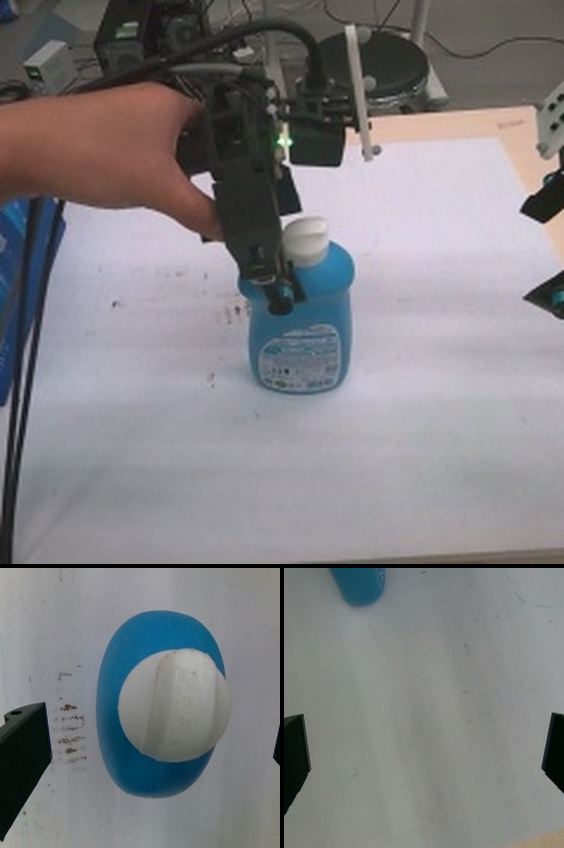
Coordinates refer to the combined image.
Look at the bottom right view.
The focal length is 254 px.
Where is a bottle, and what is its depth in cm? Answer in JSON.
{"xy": [358, 586], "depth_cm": 20.9}
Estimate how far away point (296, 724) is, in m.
0.092
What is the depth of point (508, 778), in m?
0.231
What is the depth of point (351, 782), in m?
0.236
